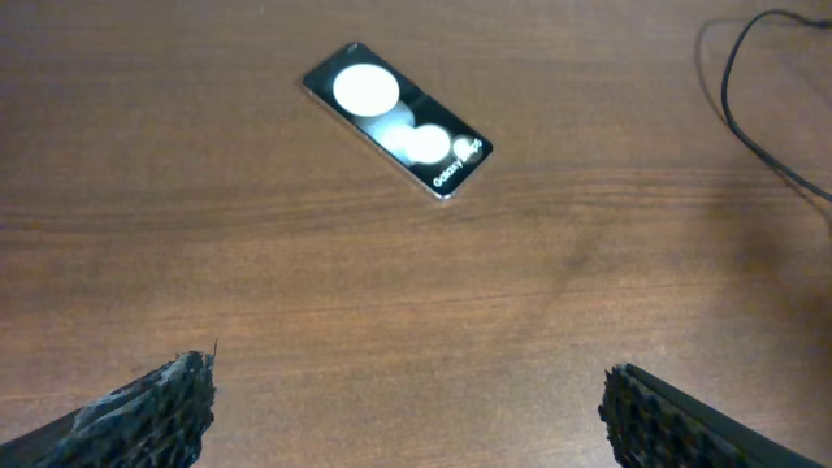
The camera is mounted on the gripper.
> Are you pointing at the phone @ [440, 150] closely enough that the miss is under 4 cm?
yes
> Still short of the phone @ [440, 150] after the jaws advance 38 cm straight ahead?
no
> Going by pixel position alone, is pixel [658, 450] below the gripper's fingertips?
yes
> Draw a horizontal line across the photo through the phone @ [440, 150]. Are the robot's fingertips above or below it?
below
